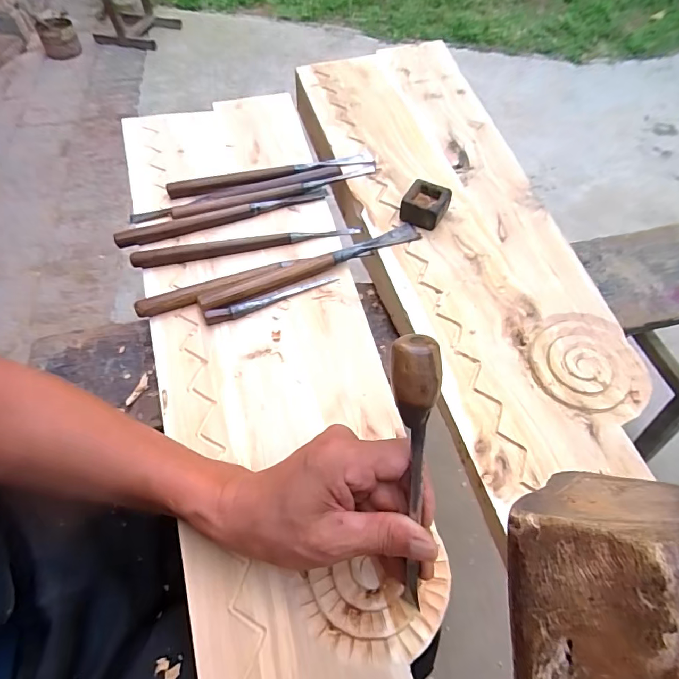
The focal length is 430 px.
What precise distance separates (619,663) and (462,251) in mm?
421

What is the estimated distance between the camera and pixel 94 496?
29.3 cm

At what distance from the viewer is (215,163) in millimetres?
589

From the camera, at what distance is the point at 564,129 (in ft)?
5.816

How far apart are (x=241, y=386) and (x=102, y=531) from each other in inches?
6.86

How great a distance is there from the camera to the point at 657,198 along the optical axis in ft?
5.013

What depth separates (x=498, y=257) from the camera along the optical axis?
473 millimetres

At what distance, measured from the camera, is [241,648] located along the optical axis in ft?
0.929

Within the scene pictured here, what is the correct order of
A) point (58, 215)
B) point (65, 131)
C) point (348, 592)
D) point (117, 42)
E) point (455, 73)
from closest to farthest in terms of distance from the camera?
point (348, 592) → point (455, 73) → point (58, 215) → point (65, 131) → point (117, 42)

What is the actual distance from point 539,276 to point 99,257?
129.4cm

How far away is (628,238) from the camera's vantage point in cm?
59.1

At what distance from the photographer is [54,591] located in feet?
1.027

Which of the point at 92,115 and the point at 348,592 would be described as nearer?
the point at 348,592

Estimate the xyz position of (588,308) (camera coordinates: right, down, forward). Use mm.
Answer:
(254, -31, 434)

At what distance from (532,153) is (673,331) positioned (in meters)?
0.852

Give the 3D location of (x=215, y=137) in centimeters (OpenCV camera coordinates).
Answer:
(-17.6, -28.8, 60.8)

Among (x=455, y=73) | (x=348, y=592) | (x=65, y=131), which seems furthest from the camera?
(x=65, y=131)

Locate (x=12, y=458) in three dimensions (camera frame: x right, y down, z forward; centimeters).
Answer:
(-22.9, 8.3, 29.8)

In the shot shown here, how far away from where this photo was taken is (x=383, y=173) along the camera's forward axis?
0.555 meters

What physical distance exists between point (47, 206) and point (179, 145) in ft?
3.907

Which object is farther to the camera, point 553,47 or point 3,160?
point 553,47

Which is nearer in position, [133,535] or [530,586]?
[530,586]

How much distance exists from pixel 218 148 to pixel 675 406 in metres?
0.894
